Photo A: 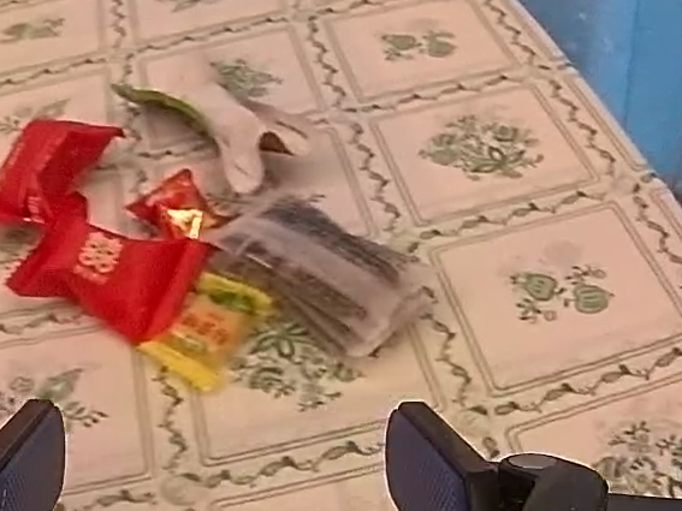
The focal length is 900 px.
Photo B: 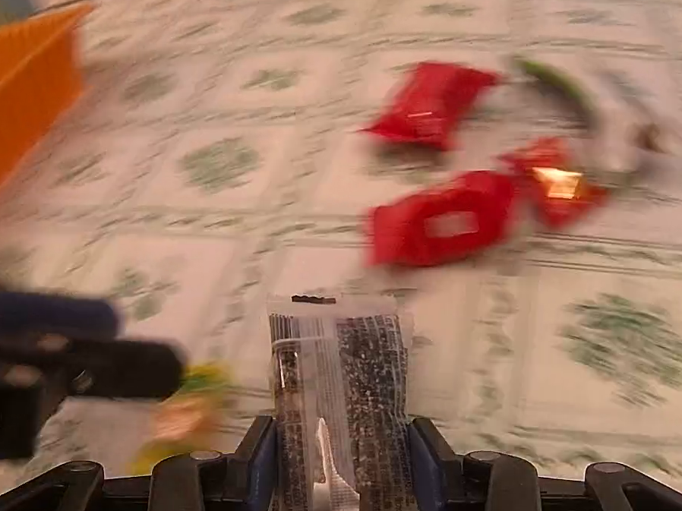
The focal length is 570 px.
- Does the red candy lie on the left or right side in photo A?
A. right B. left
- B.
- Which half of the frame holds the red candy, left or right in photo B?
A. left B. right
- B.
